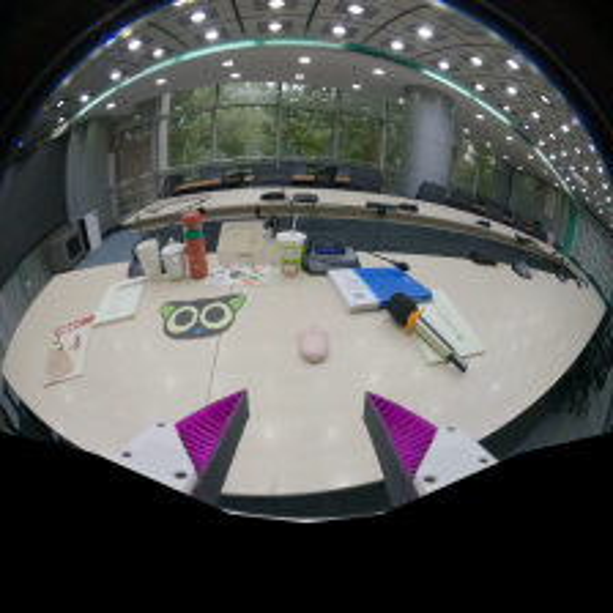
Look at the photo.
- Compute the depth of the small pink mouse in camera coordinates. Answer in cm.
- 48.7 centimetres
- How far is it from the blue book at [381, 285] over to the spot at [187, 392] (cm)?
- 59.6 centimetres
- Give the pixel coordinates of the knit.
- no knit visible
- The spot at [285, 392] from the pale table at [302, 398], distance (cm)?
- 3.2 centimetres
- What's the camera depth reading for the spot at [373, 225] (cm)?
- 225.6 centimetres
